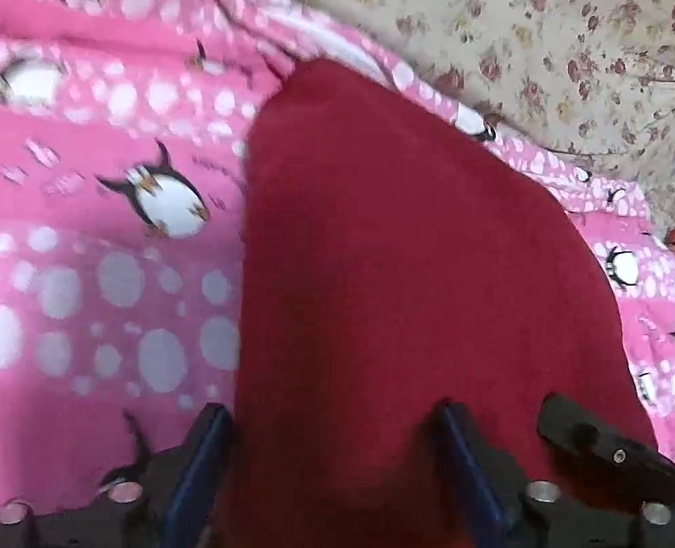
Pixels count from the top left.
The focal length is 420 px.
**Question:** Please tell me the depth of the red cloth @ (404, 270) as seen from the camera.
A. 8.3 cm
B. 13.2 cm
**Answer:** B

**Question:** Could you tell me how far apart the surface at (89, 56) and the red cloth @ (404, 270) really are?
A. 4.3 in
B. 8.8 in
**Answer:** B

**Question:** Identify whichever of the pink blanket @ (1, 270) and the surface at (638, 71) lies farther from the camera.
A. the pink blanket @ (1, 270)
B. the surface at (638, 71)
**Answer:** B

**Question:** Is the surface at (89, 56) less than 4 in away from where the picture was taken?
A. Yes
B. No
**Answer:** B

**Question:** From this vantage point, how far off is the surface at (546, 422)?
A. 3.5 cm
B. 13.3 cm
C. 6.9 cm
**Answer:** B

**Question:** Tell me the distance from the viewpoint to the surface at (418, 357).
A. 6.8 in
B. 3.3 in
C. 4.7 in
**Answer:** C

